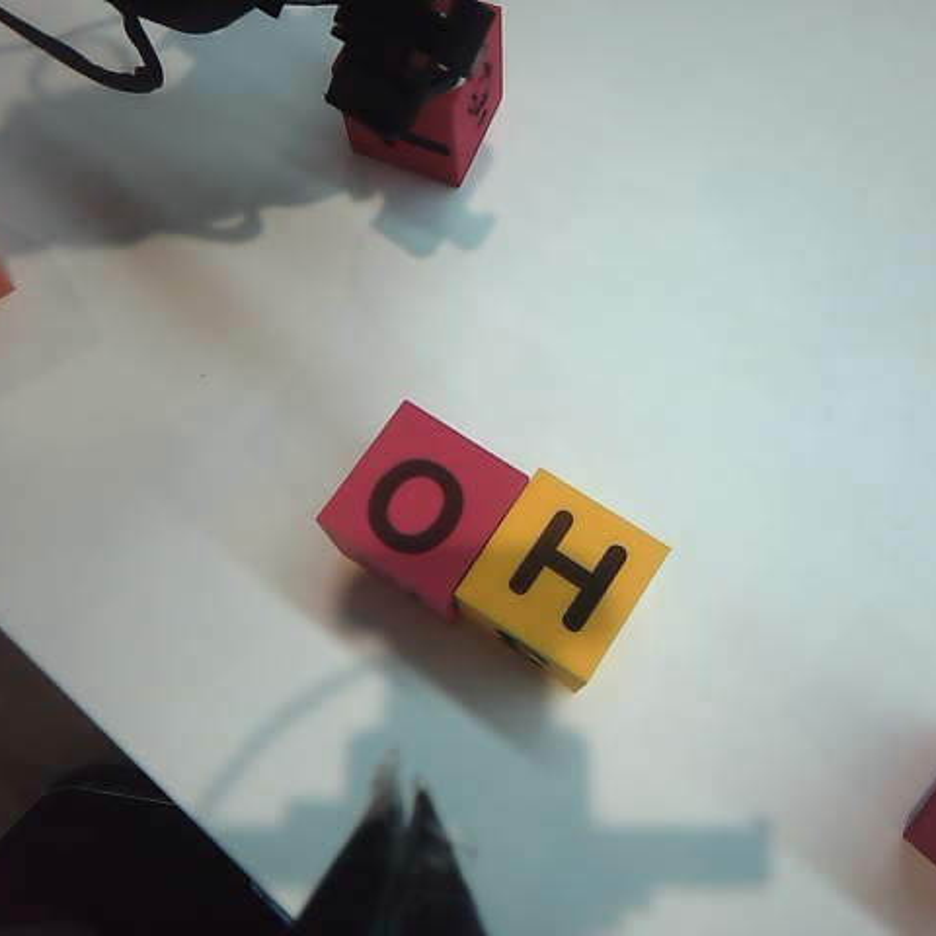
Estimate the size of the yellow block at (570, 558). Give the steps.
Physical size: about 5.3 cm
Opposite edges: (514, 647), (604, 507)
Size in pixels = sqrt((604 - 514)^2 + (647 - 507)^2) = 166 px
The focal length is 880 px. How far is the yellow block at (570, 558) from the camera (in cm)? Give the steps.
Depth = focal length * physical size / size in pixels = 880 * 5.3 / 166 = 28.1 cm
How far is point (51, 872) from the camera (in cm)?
86.1
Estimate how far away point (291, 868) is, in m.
0.297
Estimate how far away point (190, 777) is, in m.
0.307
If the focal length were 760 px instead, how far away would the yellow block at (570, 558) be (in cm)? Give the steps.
Depth = focal length * physical size / size in pixels = 760 * 5.3 / 166 = 24.3 cm
